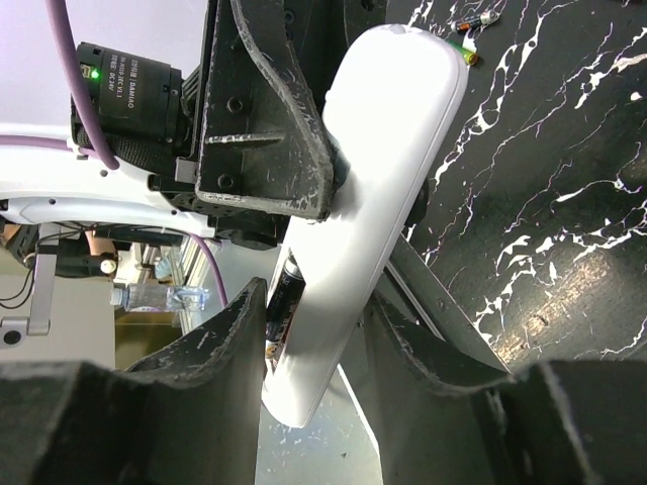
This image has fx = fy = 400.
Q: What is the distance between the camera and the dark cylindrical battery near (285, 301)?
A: 0.134 m
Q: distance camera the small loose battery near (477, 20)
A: 0.355 m
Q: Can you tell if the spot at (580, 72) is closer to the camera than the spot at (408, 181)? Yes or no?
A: No
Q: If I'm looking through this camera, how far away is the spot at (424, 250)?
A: 0.386 m
